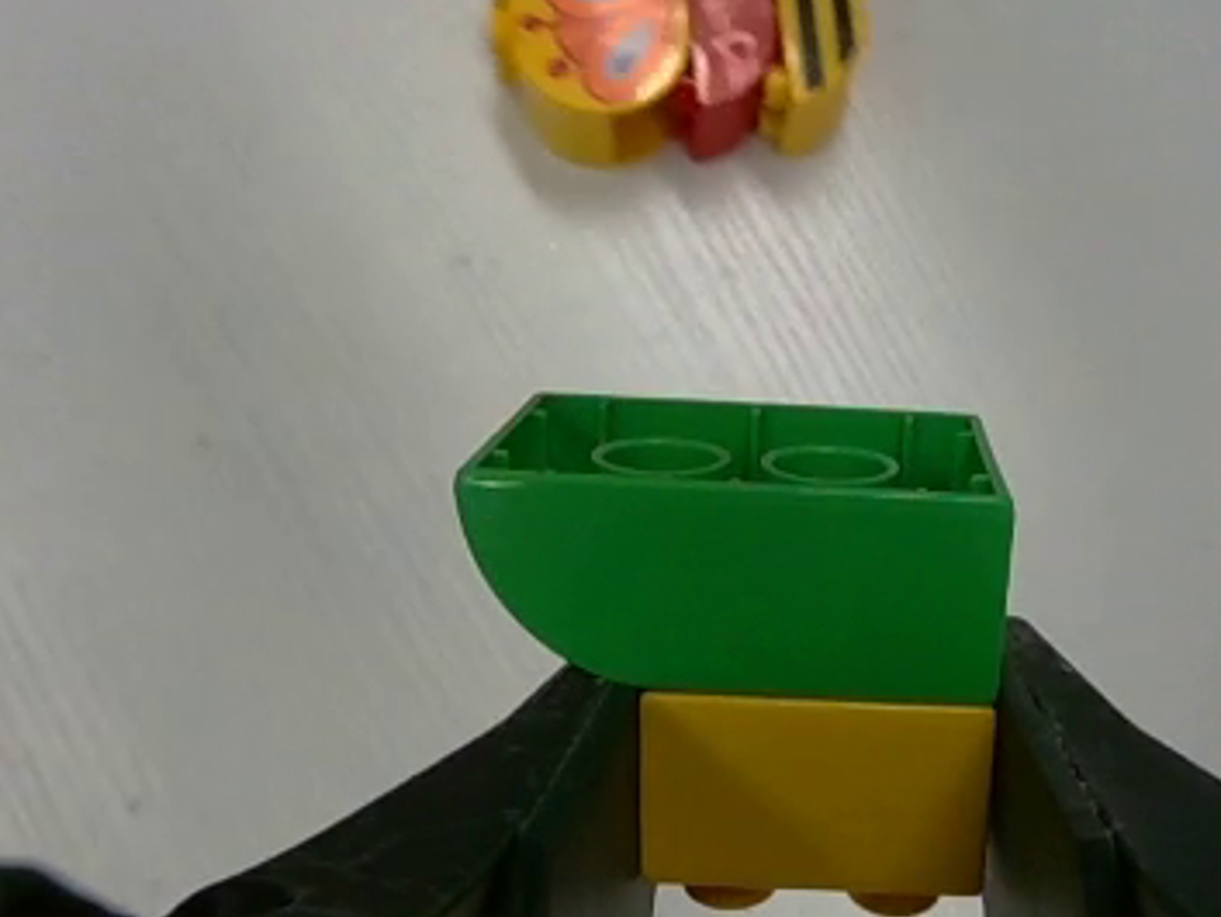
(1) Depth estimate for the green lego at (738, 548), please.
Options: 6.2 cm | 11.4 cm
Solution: 11.4 cm
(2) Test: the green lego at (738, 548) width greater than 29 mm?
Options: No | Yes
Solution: Yes
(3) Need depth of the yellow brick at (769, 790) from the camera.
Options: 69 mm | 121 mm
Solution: 121 mm
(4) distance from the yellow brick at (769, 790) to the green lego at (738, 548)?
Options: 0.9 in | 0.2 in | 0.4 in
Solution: 0.9 in
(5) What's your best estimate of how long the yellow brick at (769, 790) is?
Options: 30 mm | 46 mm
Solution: 30 mm
